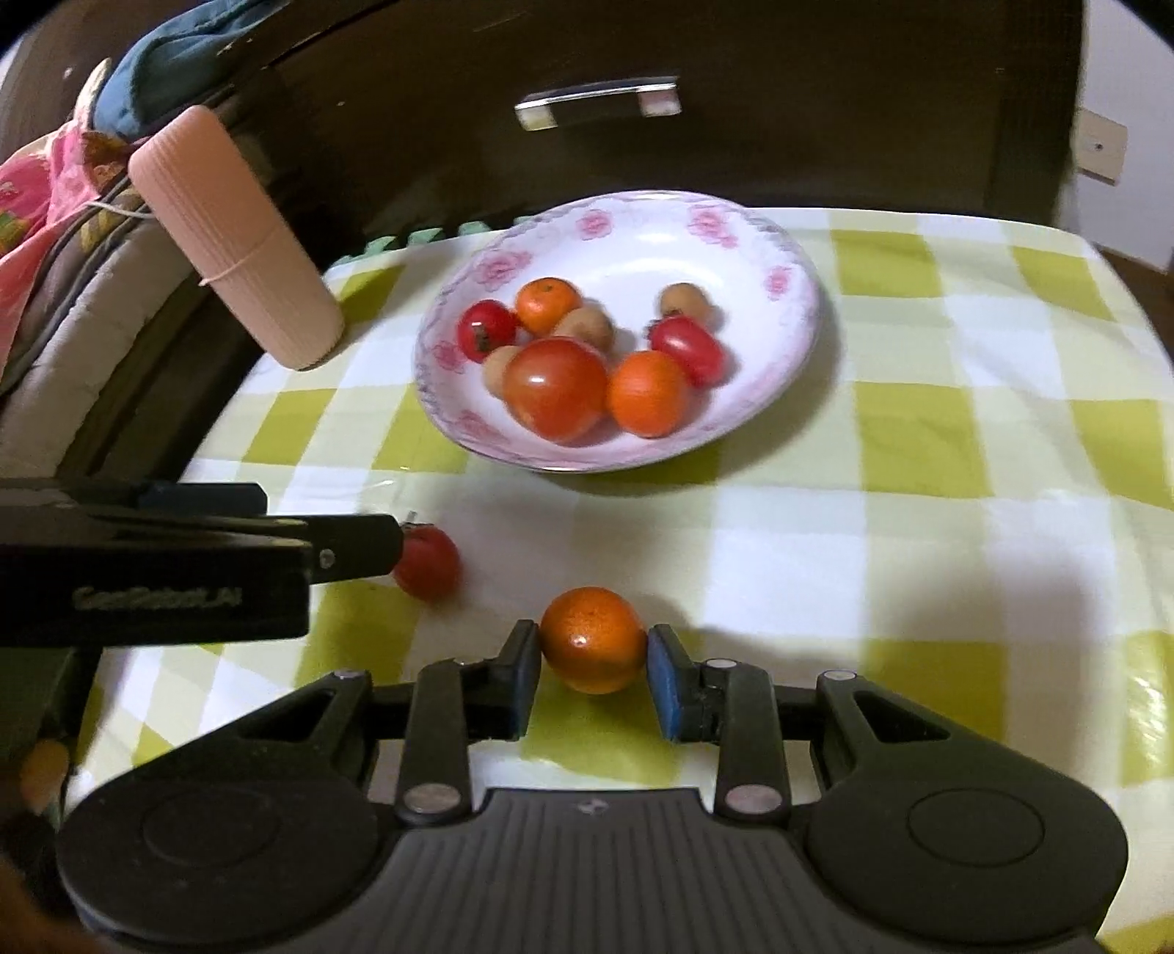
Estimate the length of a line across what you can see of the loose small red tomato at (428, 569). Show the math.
True span ~ 2.9 cm
Opposite edges: (421, 600), (438, 528)
Span in pixels = sqrt((438 - 421)**2 + (600 - 528)**2) = 74 px
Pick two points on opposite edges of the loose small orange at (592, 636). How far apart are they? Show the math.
True span ~ 2.9 cm
Opposite edges: (592, 586), (592, 694)
Span in pixels = 694 - 586 = 108 px
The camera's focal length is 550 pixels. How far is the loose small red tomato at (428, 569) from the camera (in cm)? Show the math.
Depth = focal length * true span / span in pixels = 550 * 2.9 / 74 = 21.6 cm
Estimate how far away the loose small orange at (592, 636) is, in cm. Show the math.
Depth = focal length * true span / span in pixels = 550 * 2.9 / 108 = 14.8 cm
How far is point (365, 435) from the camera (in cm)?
27.4
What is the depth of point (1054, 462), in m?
0.17
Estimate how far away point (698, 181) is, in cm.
28.4
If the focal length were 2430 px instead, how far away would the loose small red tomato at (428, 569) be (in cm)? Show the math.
Depth = focal length * true span / span in pixels = 2430 * 2.9 / 74 = 95.2 cm
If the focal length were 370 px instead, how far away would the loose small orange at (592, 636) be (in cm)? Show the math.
Depth = focal length * true span / span in pixels = 370 * 2.9 / 108 = 9.9 cm
